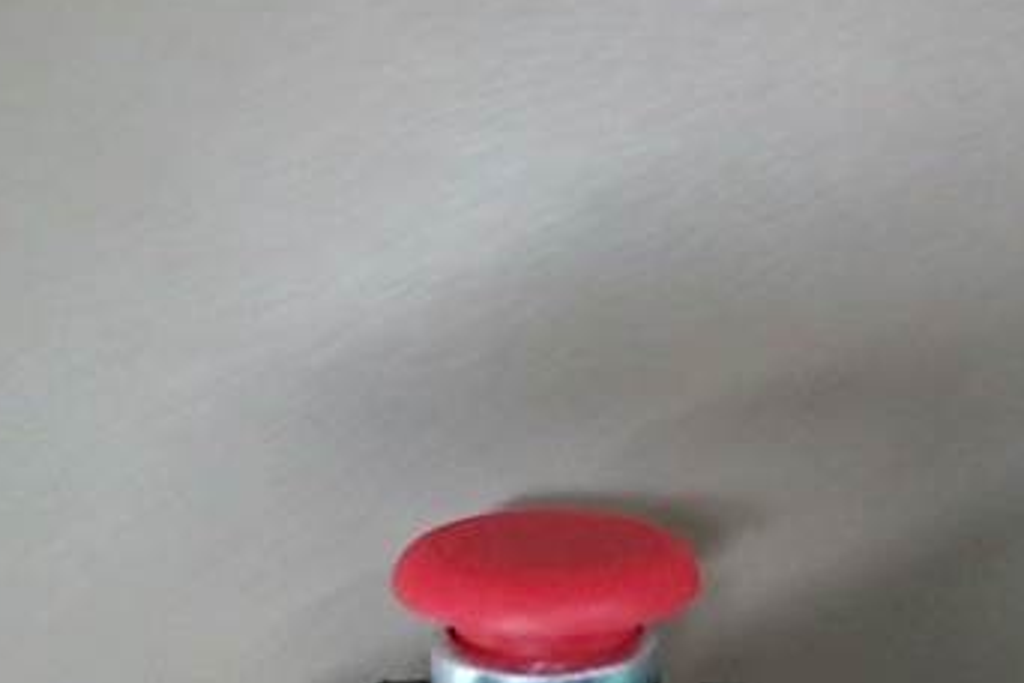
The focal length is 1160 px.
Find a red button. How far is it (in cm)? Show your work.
Position in the image: (534, 585)
Edge pixels: (393, 590), (699, 590)
Size in pixels = 699 - 393 = 306 px
True size ≈ 3.8 cm
Distance = focal length * true size / size in pixels = 1160 * 3.8 / 306 = 14.4 cm
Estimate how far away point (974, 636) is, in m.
0.176
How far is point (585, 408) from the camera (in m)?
0.176
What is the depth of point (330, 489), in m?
0.179
